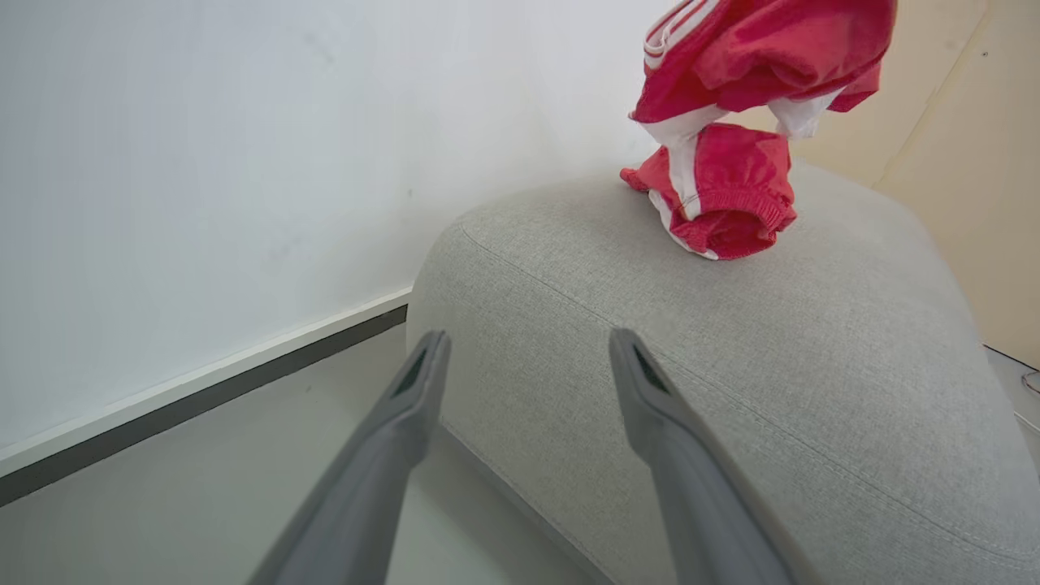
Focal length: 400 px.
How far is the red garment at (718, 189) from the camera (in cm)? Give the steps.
Actual size ≈ 11.2 cm
Opposite edges: (695, 139), (748, 254)
Apparent size = √((748 − 695)² + (254 − 139)²) = 127 px
Depth = focal length × actual size ÷ apparent size = 400 × 11.2 ÷ 127 = 35.3 cm
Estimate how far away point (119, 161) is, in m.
0.346
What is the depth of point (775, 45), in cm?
25.4
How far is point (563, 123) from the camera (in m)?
0.835
